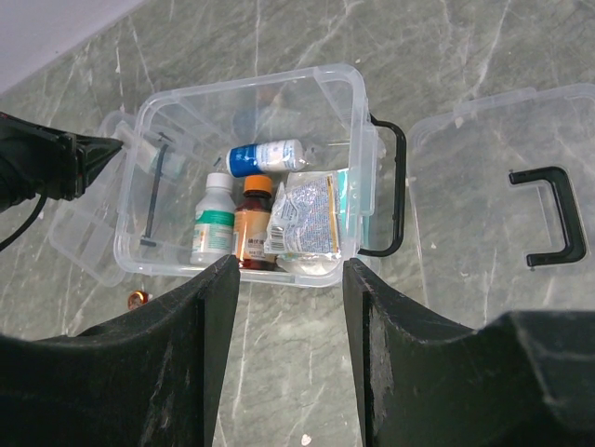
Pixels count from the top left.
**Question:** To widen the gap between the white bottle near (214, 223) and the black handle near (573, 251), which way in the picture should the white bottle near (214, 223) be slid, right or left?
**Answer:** left

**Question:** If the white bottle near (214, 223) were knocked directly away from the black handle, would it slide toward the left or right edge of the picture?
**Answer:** left

